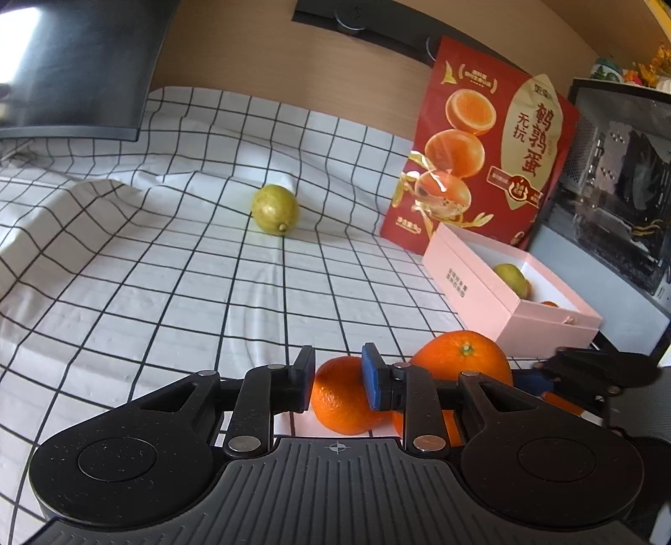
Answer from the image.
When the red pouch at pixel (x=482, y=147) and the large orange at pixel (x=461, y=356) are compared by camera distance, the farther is the red pouch.
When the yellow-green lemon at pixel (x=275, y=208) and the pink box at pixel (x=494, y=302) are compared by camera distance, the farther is the yellow-green lemon.
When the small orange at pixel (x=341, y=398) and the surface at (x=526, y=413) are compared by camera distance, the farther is the small orange at pixel (x=341, y=398).
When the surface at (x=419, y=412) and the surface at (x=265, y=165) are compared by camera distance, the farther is the surface at (x=265, y=165).
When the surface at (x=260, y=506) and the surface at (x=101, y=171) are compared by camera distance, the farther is the surface at (x=101, y=171).
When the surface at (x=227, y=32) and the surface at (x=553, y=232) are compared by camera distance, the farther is the surface at (x=553, y=232).
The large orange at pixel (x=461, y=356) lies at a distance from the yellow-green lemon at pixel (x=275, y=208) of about 10.9 inches.
